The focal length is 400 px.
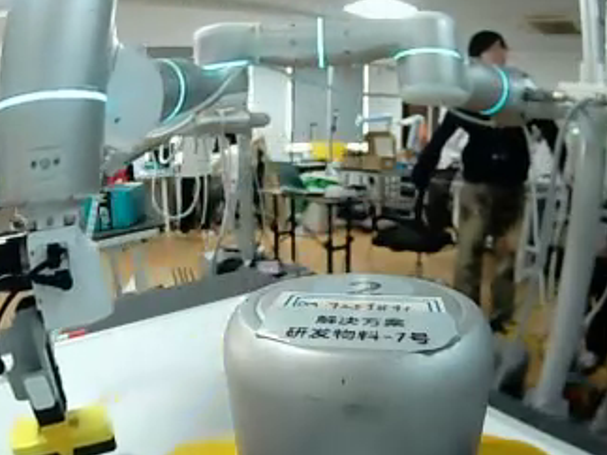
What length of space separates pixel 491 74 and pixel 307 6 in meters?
3.89

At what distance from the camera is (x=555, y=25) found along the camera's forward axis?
134.69 inches

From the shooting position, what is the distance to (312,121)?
5184 mm

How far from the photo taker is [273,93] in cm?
510.5

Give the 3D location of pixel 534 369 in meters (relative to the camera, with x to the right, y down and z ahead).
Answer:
(0.896, 0.550, 1.297)

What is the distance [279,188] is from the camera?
2715 millimetres

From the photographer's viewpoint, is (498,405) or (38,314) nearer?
(38,314)

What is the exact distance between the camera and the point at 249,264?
242.2cm

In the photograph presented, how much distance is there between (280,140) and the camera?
17.266 feet

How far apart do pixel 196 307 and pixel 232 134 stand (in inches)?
64.62

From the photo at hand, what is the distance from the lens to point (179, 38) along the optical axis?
4.55 meters

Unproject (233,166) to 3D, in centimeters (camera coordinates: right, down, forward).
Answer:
(-45.1, -39.4, 252.0)

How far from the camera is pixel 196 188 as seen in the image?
431.9 centimetres

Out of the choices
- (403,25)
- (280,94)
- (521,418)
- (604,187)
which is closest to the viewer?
(521,418)

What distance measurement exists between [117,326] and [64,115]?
1.630ft

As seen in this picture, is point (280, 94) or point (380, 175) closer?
point (380, 175)

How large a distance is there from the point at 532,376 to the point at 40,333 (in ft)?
5.09

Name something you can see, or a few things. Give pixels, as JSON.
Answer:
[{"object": "probe", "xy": [356, 401]}]
